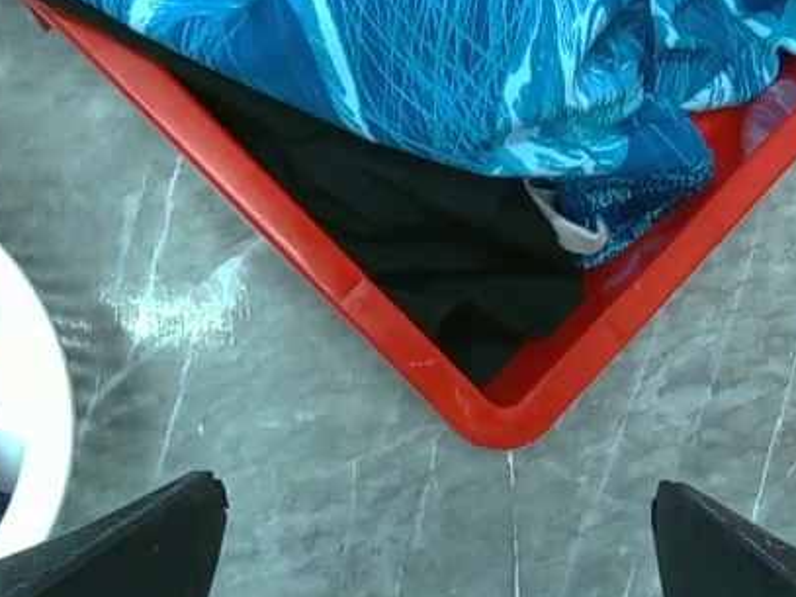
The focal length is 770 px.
Input: What is the lateral distance, with direction, from the gripper tips to the multicolour cloth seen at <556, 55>? (Unit: millimeters)
Output: 28 millimeters to the right, more or less.
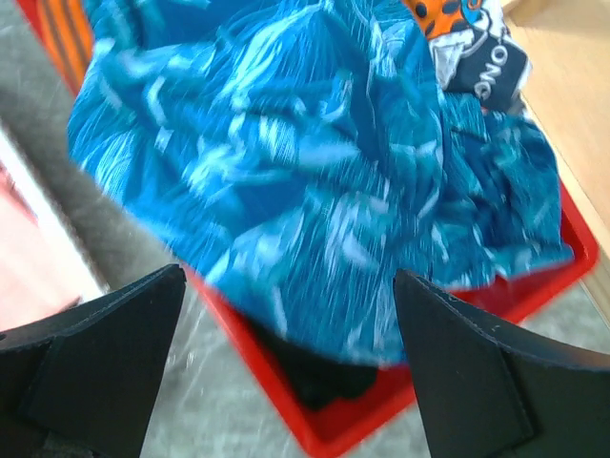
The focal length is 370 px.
Input: What is the lateral distance, with direction, from the gripper tips to the multicolour cloth seen at <284, 138>? (Unit: millimeters)
Output: 7 millimeters to the left, more or less.
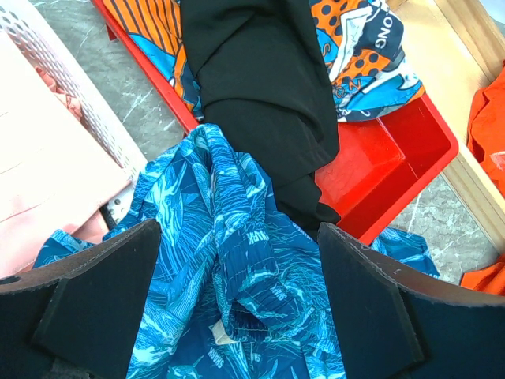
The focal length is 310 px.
Input: What is the lateral distance, with direction, from the gripper tips to the black garment seen at <255, 59>? (Unit: millimeters)
Output: 7 millimeters to the right, more or less.
